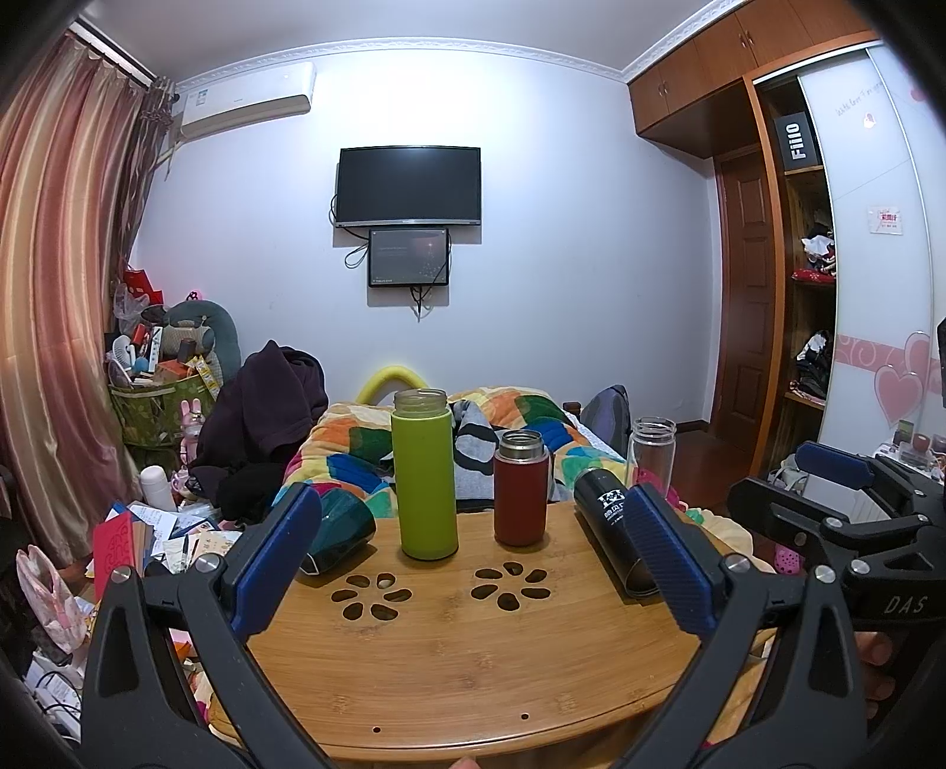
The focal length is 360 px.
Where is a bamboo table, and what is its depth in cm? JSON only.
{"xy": [462, 663], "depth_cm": 21.9}
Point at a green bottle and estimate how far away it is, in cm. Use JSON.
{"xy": [424, 477], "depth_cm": 35.1}
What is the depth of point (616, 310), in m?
2.061
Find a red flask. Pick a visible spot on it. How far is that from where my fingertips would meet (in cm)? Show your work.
Where the fingertips would meet: at (472, 477), depth ≈ 13.1 cm
Red flask: at (521, 488), depth ≈ 37.3 cm
Ahead = object depth - fingertip depth = 37.3 - 13.1 = 24.2 cm
Right of the fingertips ≈ 5.1 cm
Down from the fingertips ≈ 7.9 cm
Straight-line distance = √(ahead² + right² + down²) = √(24.2² + 5.1² + 7.9²) = 26.0 cm
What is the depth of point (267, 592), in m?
0.068
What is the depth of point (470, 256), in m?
1.836
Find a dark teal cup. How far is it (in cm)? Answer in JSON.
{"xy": [340, 530], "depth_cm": 33.7}
